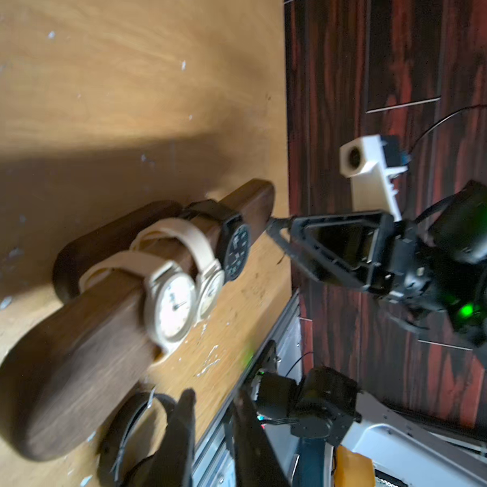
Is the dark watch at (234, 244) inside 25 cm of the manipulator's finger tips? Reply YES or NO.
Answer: YES
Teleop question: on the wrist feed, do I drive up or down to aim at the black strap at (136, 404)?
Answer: down
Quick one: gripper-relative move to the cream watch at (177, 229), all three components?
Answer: 1.8 cm to the left / 2.6 cm up / 8.1 cm forward
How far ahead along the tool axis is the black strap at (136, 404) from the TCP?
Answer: around 8.5 cm
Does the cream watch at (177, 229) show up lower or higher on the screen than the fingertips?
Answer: higher
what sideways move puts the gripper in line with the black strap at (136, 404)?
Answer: 6.1 cm to the left
